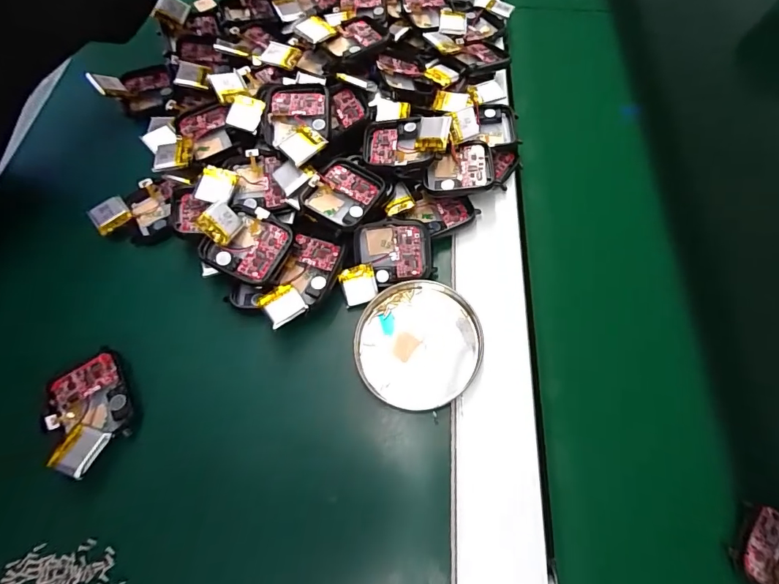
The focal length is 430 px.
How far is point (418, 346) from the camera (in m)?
0.23
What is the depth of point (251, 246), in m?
0.23
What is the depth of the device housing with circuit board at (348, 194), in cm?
24.2
